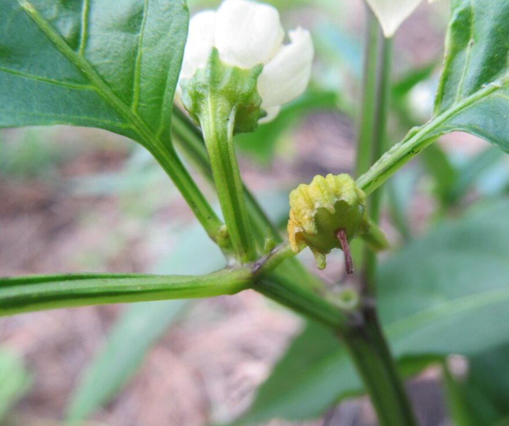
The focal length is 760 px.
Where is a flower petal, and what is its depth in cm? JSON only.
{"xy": [287, 71], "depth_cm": 6.7}
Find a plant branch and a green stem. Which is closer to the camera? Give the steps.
Plant branch: at (228, 178), depth ≈ 6.1 cm
Green stem: at (378, 148), depth ≈ 9.1 cm
Depths: 6.1 < 9.1
Closer: plant branch
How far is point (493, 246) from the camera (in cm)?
11.4
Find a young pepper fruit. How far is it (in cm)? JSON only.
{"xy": [327, 215], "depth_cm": 5.6}
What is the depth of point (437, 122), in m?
0.062
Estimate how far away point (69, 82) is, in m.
0.062
